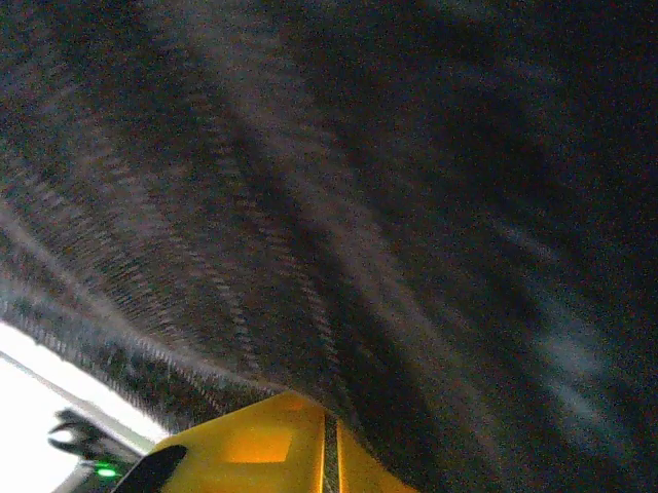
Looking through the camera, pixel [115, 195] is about 7 cm away.
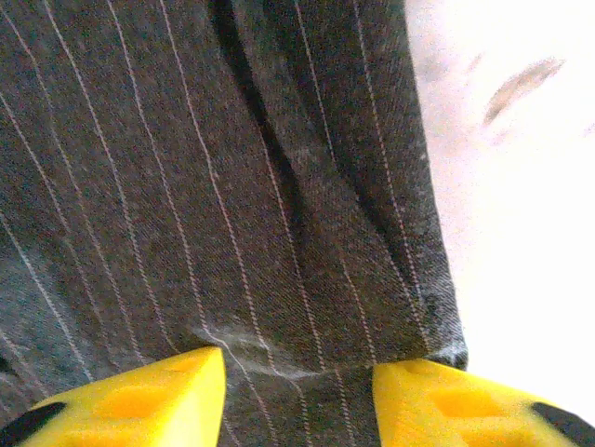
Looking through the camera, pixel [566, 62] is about 7 cm away.
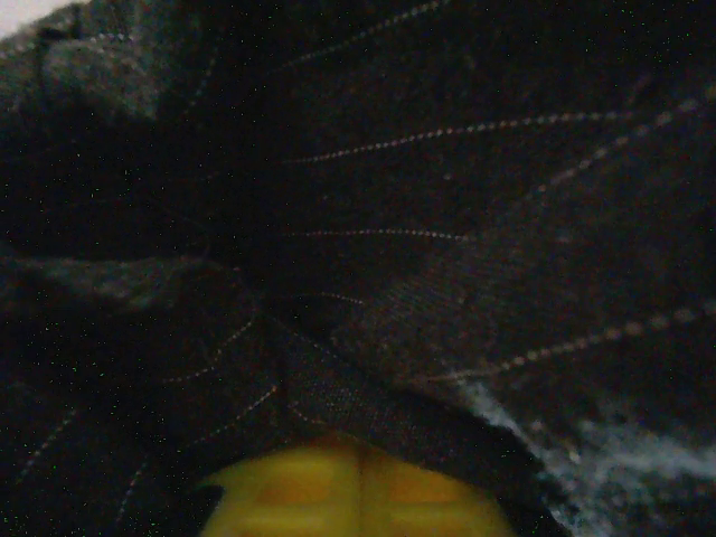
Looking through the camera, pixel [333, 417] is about 7 cm away.
